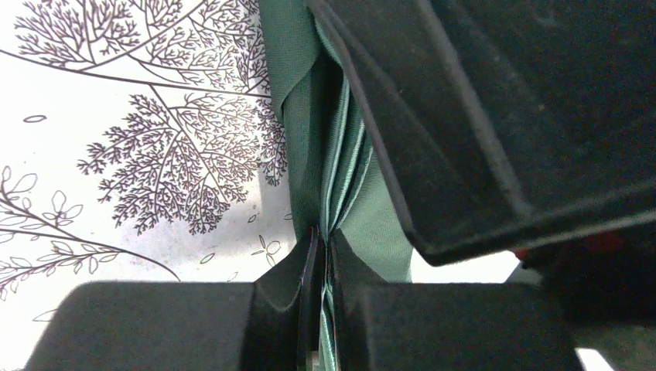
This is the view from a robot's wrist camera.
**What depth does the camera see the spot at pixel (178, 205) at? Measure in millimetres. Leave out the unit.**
106

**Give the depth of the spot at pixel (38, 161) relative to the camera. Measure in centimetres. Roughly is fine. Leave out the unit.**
8

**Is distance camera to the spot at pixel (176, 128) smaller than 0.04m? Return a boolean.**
false

